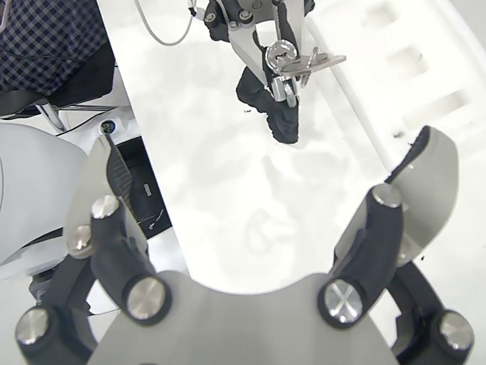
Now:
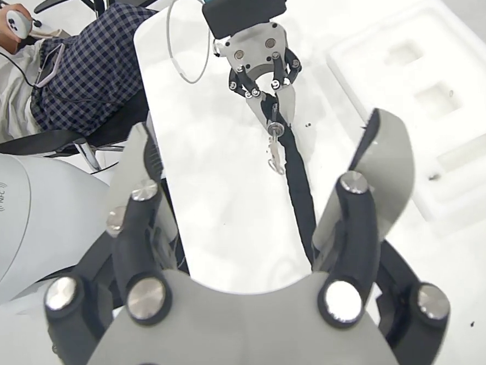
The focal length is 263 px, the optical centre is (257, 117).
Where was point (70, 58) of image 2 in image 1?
[20, 9]
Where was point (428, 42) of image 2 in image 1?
[404, 5]
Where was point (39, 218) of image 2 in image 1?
[14, 186]
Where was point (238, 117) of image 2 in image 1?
[214, 77]
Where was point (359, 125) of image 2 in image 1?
[334, 85]
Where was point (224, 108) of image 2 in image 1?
[200, 66]
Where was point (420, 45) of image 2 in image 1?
[396, 7]
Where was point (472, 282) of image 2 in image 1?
hidden
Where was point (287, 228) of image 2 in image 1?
[265, 183]
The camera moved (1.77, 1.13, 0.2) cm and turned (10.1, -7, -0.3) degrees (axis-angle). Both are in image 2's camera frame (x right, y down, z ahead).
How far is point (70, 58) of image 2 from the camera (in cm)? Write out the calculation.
Match in image 1: (20, 9)
Lens distortion: too large to triangulate
Estimated depth ≈ 67.3 cm
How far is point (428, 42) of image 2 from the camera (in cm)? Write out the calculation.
Match in image 1: (404, 5)
Lens distortion: too large to triangulate
Estimated depth ≈ 41.4 cm
